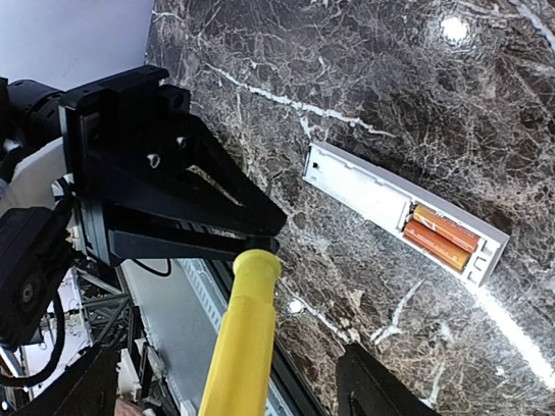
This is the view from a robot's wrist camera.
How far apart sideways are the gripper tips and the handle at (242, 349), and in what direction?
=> Estimate: 0.4 cm to the right.
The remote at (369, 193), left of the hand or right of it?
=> Easy: right.
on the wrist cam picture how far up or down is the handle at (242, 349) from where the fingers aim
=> 0.3 cm up in the tool frame.
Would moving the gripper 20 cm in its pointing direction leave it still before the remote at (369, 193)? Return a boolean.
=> false
